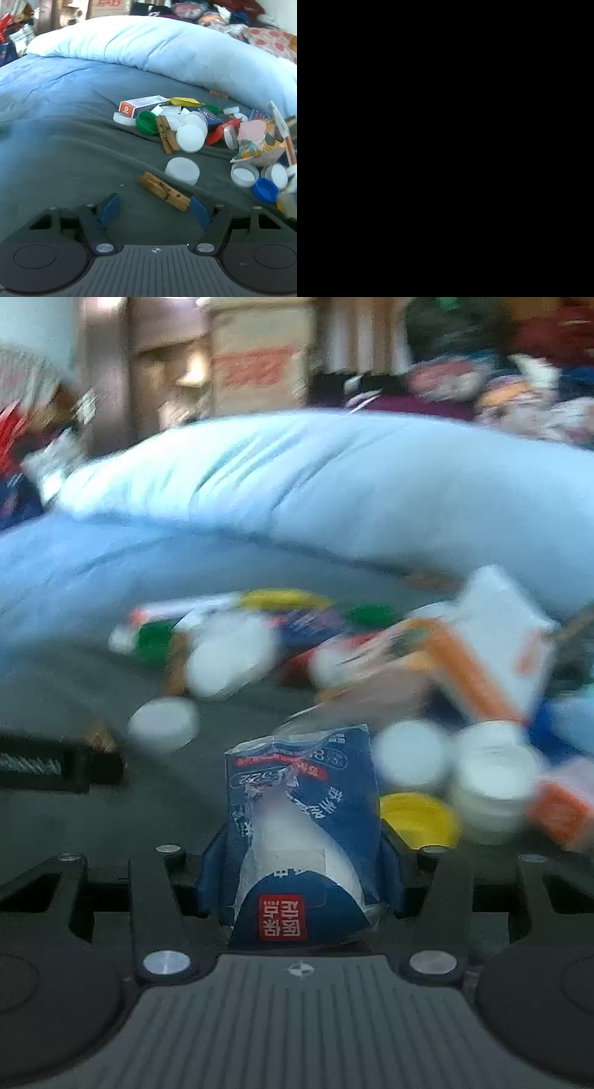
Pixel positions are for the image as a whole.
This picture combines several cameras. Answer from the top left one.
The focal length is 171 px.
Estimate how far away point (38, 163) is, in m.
0.163
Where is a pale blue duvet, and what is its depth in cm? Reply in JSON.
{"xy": [152, 46], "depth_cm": 46.5}
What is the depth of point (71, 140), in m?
0.200
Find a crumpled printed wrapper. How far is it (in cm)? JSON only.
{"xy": [260, 139], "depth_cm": 19.6}
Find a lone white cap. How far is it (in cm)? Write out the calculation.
Position in the image: (182, 170)
Opposite edges: (167, 163), (199, 176)
Size in pixels = √((199 - 167)² + (176 - 163)²) = 35 px
Actual size ≈ 3.9 cm
Distance from the camera = focal length × actual size / size in pixels = 171 × 3.9 / 35 = 19.1 cm
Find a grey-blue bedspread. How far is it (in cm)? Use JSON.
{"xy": [49, 137], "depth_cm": 19.9}
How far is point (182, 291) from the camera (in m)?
0.036
